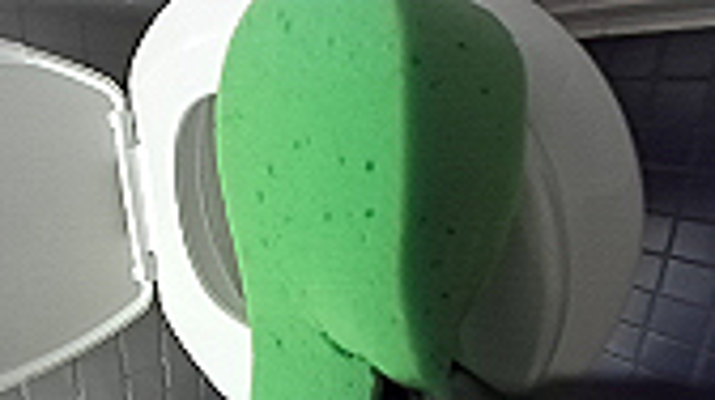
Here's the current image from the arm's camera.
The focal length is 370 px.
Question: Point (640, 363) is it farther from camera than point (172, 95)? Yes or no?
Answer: yes

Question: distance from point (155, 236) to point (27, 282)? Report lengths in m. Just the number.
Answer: 0.135

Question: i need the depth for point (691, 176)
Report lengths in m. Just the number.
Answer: 0.404

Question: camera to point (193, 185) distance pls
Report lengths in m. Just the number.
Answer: 0.417

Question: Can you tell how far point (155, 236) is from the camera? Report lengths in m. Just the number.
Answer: 0.440

